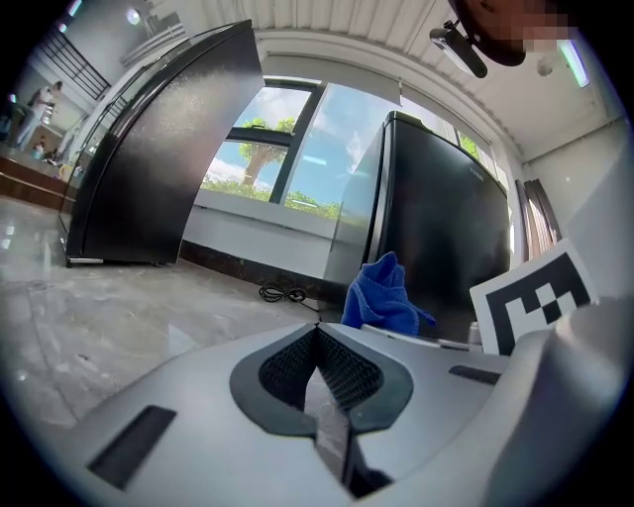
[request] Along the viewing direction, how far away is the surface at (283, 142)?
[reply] 101.5 centimeters
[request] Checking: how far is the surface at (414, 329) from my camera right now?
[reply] 13.2 centimeters
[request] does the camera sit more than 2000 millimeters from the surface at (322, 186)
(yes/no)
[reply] no
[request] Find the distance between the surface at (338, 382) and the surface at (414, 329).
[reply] 10.6 centimeters
